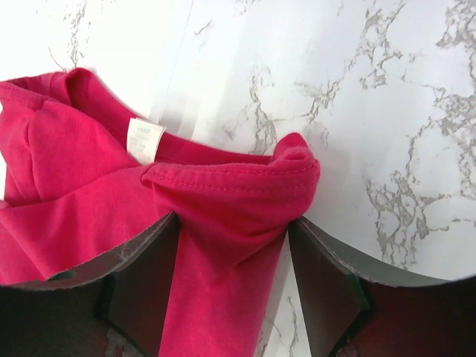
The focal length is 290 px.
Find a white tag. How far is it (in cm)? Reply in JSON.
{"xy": [144, 134], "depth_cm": 17.4}
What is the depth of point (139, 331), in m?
0.090
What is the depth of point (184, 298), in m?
0.156
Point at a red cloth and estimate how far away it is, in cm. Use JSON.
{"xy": [79, 197], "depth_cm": 18.4}
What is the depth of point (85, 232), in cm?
18.1
